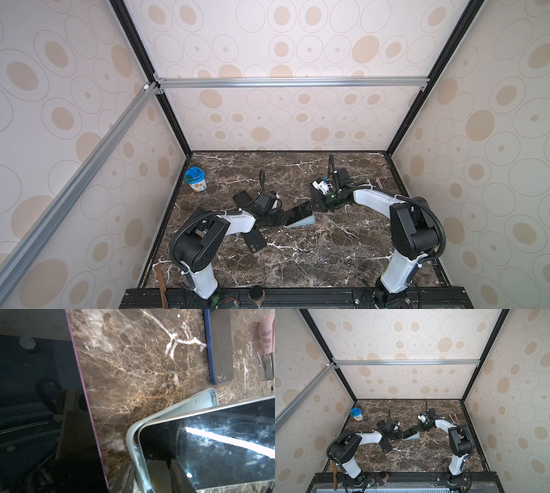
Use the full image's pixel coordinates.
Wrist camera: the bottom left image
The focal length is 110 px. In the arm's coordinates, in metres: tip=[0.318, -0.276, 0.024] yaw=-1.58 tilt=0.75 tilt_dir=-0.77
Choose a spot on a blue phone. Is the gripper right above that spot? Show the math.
Blue phone: at (219, 347)
Going straight down, the gripper lands at: (151, 467)
Offset right in the picture ≈ 0.133 m
Offset up in the picture ≈ 0.143 m
Picture right, in the arm's axes = (cos(yaw), sin(yaw)) = (cos(-1.58), sin(-1.58)) = (-0.009, -1.000)
Picture up, in the arm's axes = (-sin(yaw), cos(yaw)) = (1.000, -0.009)
Move = offset right × picture right + offset up × picture up = 0.133 × (-0.009, -1.000) + 0.143 × (1.000, -0.009) = (0.142, -0.134) m
New position = tip + move = (0.318, -0.276) + (0.142, -0.134) = (0.460, -0.410) m
Distance to move = √(0.142² + (-0.134)²) = 0.195 m
Lined up (within 0.02 m)? 0.195 ≥ 0.02, so no
